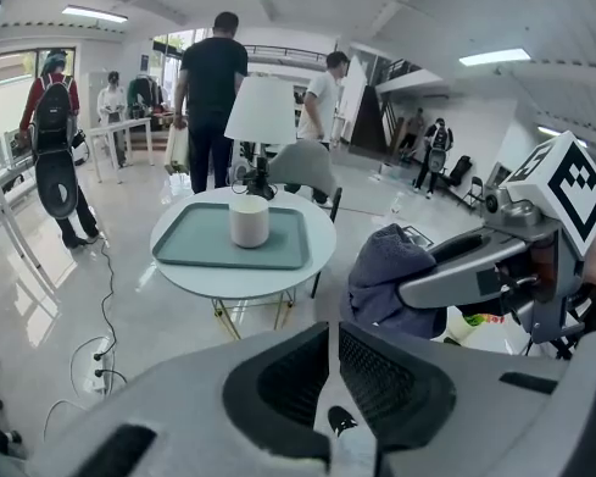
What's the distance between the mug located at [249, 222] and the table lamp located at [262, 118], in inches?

10.7 in.

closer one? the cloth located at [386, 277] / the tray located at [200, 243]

The cloth.

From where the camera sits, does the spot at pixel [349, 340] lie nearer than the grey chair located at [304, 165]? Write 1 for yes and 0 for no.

1

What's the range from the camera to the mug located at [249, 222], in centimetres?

36.7 cm.

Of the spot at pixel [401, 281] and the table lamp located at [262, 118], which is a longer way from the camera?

The table lamp located at [262, 118].

